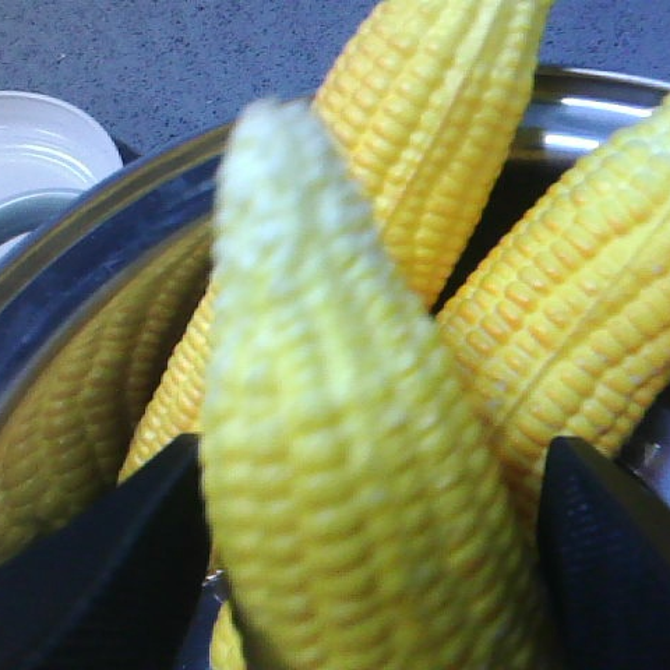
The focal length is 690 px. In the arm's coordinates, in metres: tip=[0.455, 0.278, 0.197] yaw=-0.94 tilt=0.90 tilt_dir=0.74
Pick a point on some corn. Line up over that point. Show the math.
Corn: pixel (574, 321)
Going straight down, the gripper lands at: (384, 487)
Gap right in the image ≈ 0.033 m
Gap up in the image ≈ 0.024 m
Image right, in the arm's axes = (cos(yaw), sin(yaw)) = (cos(-0.94), sin(-0.94)) = (0.590, -0.808)
Image up, in the arm's axes = (-sin(yaw), cos(yaw)) = (0.808, 0.590)
Move = gap right × image right + gap up × image up = 0.033 × (0.590, -0.808) + 0.024 × (0.808, 0.590) = (0.039, -0.013) m
Goal = tip + move = (0.455, 0.278) + (0.039, -0.013) = (0.494, 0.265) m
Distance to move = √(0.039² + (-0.013)²) = 0.041 m
Already lined up (within 0.02 m)? 0.041 ≥ 0.02, so no
